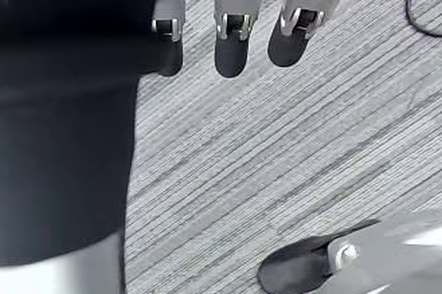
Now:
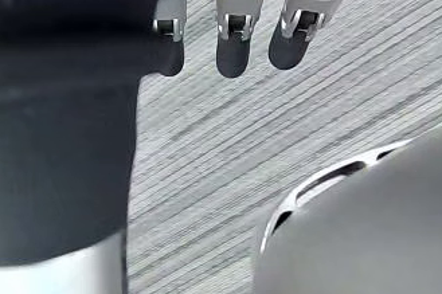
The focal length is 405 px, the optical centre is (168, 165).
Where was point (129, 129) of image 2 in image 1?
on the gripper
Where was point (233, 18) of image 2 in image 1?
on the gripper
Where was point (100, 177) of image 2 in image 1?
on the gripper
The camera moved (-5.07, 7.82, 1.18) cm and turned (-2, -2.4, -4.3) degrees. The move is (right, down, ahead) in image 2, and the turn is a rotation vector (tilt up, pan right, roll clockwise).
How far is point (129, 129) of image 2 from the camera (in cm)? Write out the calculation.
Match in image 1: it moves with the camera, so can't triangulate
Estimated depth ≈ 6.3 cm
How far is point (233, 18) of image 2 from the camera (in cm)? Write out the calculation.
Match in image 1: it moves with the camera, so can't triangulate
Estimated depth ≈ 15.6 cm
